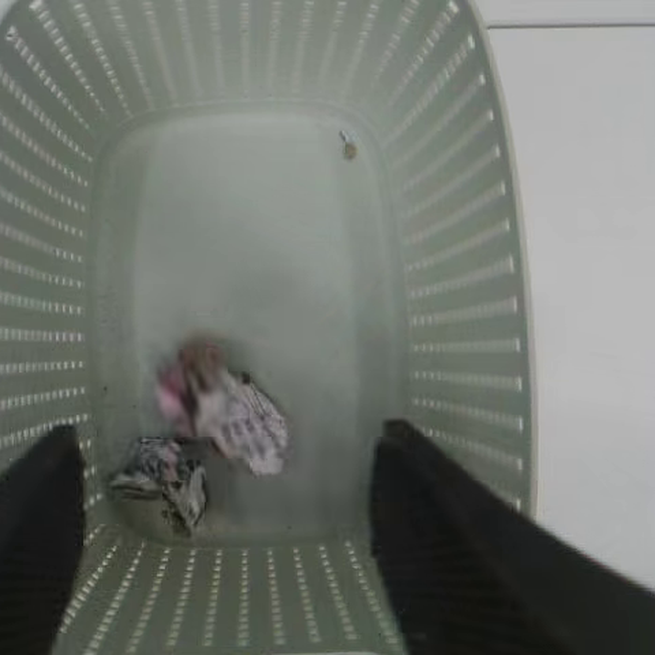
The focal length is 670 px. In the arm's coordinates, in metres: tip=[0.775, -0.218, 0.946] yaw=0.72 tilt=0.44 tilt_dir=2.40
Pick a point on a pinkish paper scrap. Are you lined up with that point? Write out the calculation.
Pinkish paper scrap: pixel (221, 410)
Where the gripper would land: (236, 366)
Offset right in the picture ≈ -0.006 m
Offset up in the picture ≈ -0.016 m
Picture right, in the arm's axes = (cos(yaw), sin(yaw)) = (cos(0.72), sin(0.72)) = (0.752, 0.659)
Picture up, in the arm's axes = (-sin(yaw), cos(yaw)) = (-0.659, 0.752)
Move = offset right × picture right + offset up × picture up = -0.006 × (0.752, 0.659) + (-0.016) × (-0.659, 0.752) = (0.006, -0.016) m
New position = tip + move = (0.775, -0.218) + (0.006, -0.016) = (0.781, -0.234) m
Length of the move = √(0.006² + (-0.016)²) = 0.017 m
Lined up (within 0.02 m)? 0.017 < 0.02, so yes
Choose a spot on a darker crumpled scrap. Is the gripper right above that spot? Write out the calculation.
Darker crumpled scrap: pixel (161, 478)
Where the gripper would land: (236, 366)
Offset right in the picture ≈ -0.028 m
Offset up in the picture ≈ -0.041 m
Picture right, in the arm's axes = (cos(yaw), sin(yaw)) = (cos(0.72), sin(0.72)) = (0.752, 0.659)
Picture up, in the arm's axes = (-sin(yaw), cos(yaw)) = (-0.659, 0.752)
Move = offset right × picture right + offset up × picture up = -0.028 × (0.752, 0.659) + (-0.041) × (-0.659, 0.752) = (0.006, -0.049) m
New position = tip + move = (0.775, -0.218) + (0.006, -0.049) = (0.781, -0.267) m
Length of the move = √(0.006² + (-0.049)²) = 0.049 m
Lined up (within 0.02 m)? 0.049 ≥ 0.02, so no
